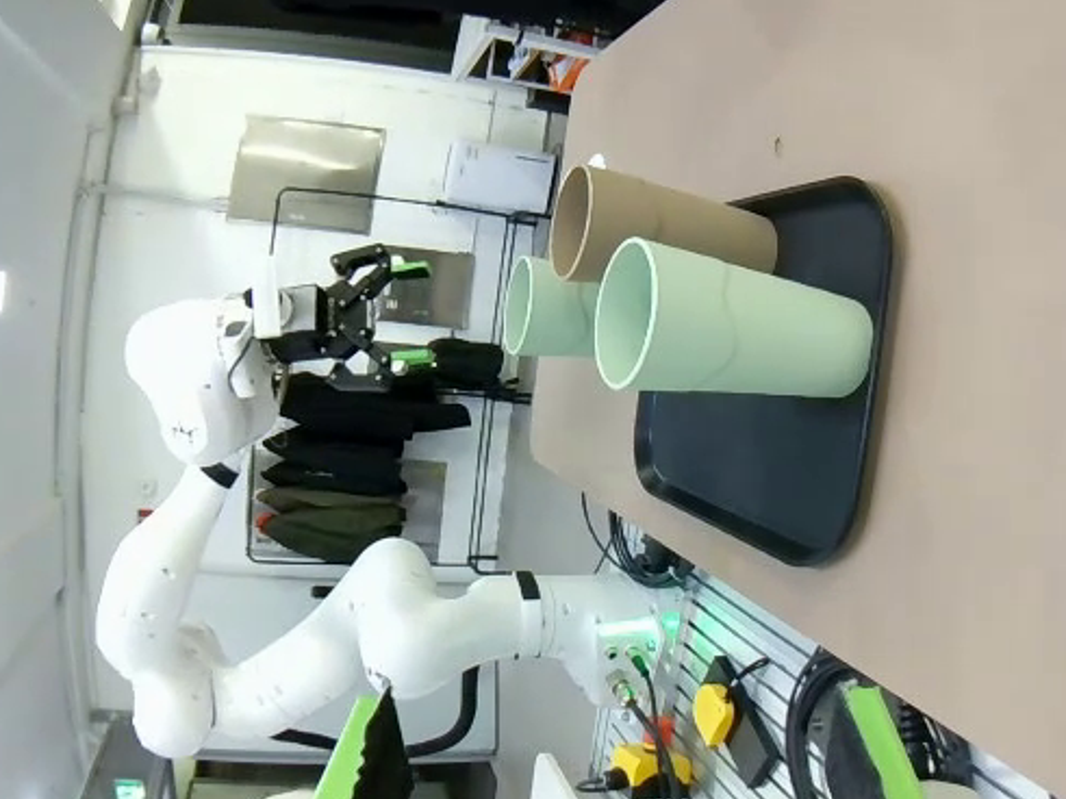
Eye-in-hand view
The estimated length of the mint green cup at pixel (687,322) is 0.173 meters.
A grasp on the mint green cup at pixel (687,322) requires a jaw opening of about 0.071 meters.
In camera coordinates, the black tray has a depth of 0.594 meters.
Measured in 3D, the distance from the brown cup at pixel (604,209) to the black tray at pixel (758,465) is 0.224 meters.
